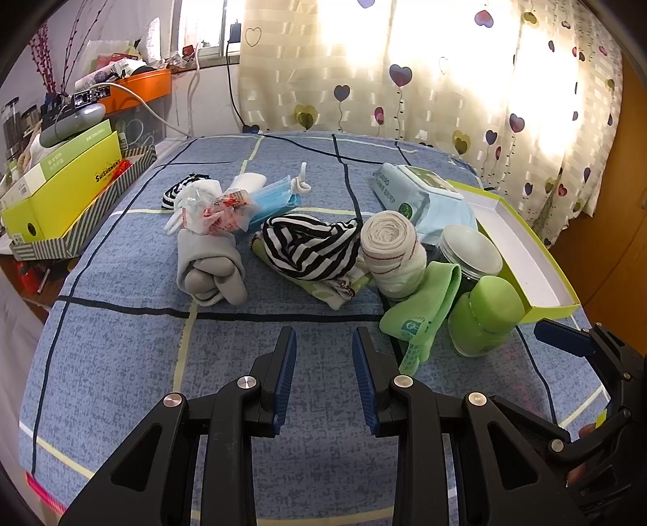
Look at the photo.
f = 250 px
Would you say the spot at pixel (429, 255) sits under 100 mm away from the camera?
nope
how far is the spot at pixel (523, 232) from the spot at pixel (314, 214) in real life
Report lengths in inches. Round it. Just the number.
15
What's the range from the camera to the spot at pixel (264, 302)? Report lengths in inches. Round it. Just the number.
8
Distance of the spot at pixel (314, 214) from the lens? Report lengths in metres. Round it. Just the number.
0.30
